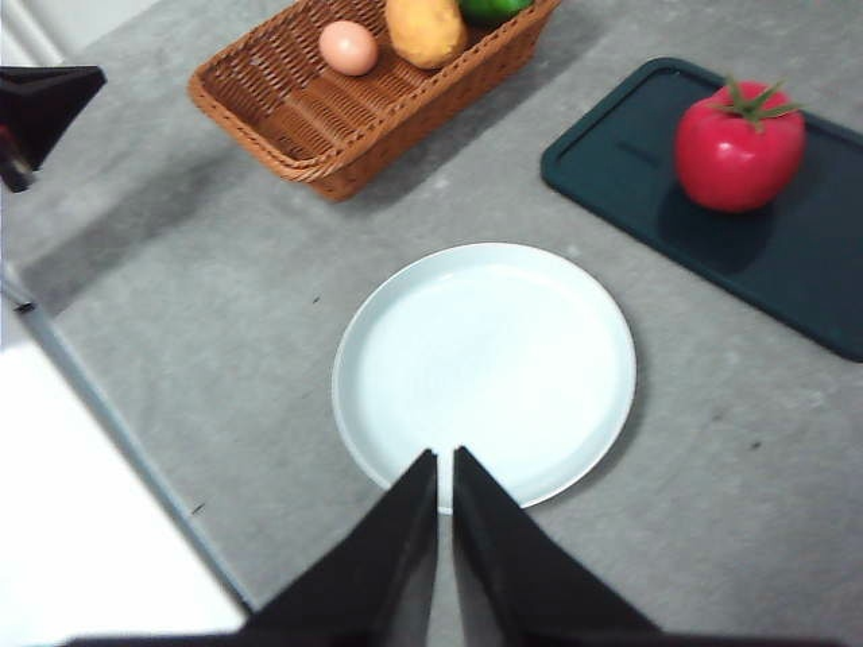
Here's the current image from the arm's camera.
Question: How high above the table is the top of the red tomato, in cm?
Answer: 7.4

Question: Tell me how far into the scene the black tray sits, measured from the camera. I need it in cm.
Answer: 39.0

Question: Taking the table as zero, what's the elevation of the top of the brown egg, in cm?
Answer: 5.2

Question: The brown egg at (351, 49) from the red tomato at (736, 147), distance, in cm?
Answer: 33.3

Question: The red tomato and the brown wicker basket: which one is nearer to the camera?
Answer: red tomato

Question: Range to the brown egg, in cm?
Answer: 53.2

